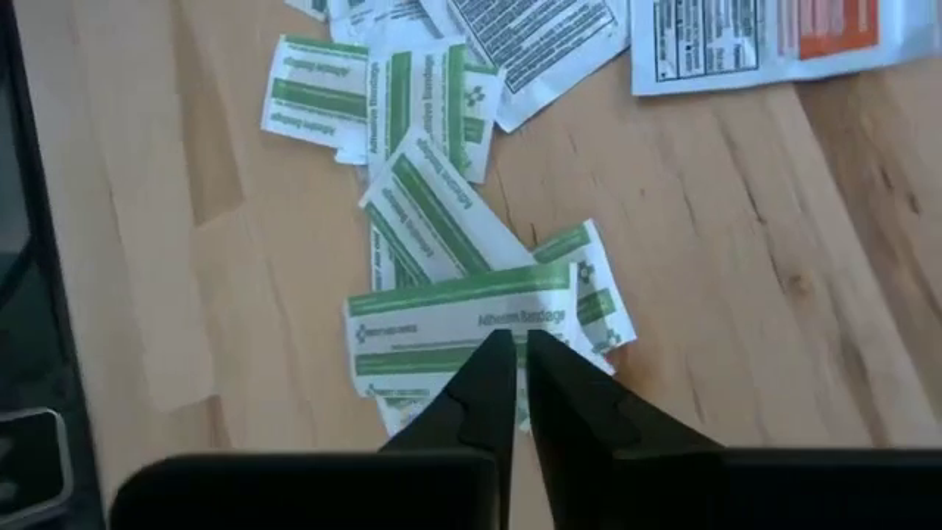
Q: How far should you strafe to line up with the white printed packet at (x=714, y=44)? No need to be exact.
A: right 5 cm
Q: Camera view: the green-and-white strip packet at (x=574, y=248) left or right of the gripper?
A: right
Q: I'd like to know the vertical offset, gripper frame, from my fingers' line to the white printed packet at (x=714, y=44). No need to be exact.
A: up 7 cm
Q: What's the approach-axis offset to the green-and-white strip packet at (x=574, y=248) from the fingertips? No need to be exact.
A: 3 cm
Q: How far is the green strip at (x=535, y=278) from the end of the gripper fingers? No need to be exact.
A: 3 cm
